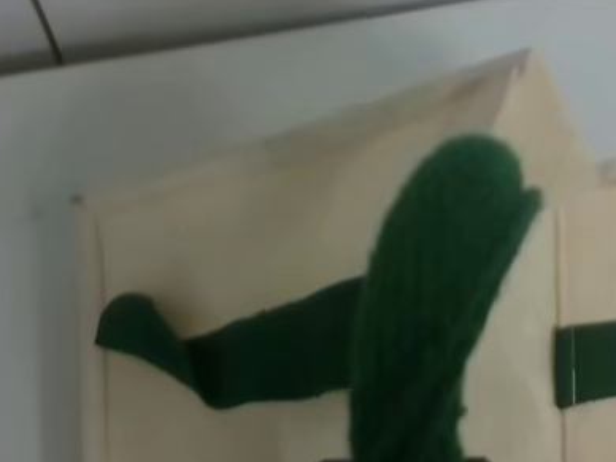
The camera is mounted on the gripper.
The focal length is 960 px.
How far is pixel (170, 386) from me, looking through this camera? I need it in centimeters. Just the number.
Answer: 46.0
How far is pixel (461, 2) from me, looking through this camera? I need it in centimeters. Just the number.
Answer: 54.5
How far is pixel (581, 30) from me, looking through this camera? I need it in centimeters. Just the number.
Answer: 53.9
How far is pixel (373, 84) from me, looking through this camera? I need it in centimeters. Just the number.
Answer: 52.1
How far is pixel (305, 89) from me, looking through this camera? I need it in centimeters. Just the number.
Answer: 51.8
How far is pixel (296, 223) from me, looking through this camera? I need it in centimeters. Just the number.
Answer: 47.5
